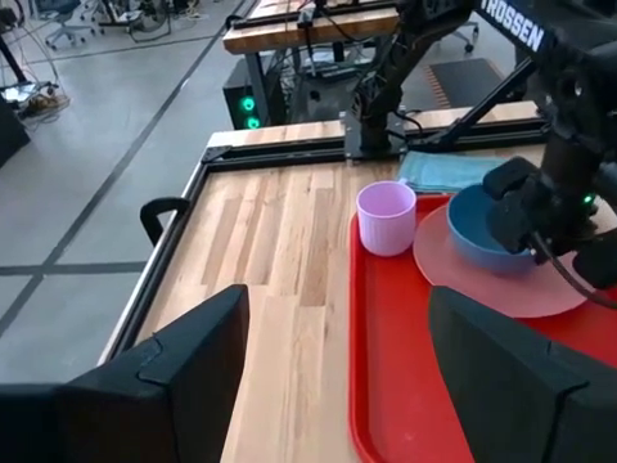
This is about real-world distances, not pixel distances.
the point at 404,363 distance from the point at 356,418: 10 cm
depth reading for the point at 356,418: 46 cm
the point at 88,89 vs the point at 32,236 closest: the point at 32,236
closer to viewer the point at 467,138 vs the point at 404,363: the point at 404,363
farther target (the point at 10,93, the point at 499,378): the point at 10,93
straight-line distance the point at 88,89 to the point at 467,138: 400 cm
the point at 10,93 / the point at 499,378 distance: 445 cm
